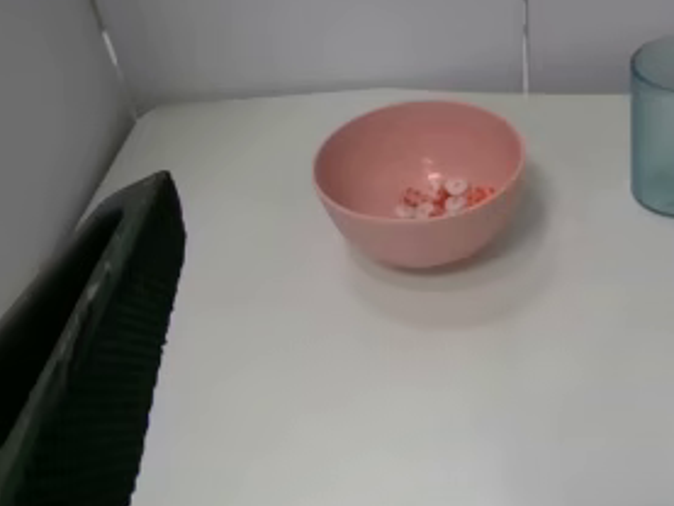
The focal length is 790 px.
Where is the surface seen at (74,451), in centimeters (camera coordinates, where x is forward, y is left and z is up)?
(8.5, 2.7, -2.0)

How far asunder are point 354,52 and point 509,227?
27.5 centimetres

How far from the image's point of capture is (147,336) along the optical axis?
0.343ft

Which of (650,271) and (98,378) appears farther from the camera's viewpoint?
(650,271)

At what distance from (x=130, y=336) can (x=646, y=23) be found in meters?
0.702

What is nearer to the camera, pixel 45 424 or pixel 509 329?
pixel 45 424

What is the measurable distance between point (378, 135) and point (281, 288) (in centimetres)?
13.9

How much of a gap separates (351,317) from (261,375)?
0.071 meters

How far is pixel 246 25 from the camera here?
0.757 meters

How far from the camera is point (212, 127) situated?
767mm

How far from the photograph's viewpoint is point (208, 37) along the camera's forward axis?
77.2 cm

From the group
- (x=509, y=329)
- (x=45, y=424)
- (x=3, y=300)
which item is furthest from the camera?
(x=3, y=300)

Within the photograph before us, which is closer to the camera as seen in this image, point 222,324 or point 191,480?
point 191,480

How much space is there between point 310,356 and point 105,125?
37.1cm

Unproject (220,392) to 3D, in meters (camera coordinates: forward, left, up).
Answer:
(0.502, 0.071, -0.087)

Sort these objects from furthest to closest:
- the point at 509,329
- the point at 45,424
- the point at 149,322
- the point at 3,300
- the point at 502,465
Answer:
the point at 3,300 > the point at 509,329 > the point at 502,465 > the point at 149,322 > the point at 45,424

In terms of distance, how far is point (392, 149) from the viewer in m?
0.606

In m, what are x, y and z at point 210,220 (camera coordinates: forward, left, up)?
(0.646, 0.100, 0.027)

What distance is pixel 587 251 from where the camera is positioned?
1.771ft

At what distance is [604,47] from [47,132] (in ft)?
1.626

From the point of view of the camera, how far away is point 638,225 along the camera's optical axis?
553 millimetres

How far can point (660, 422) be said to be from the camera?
0.425 meters

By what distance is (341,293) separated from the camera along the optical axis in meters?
0.553
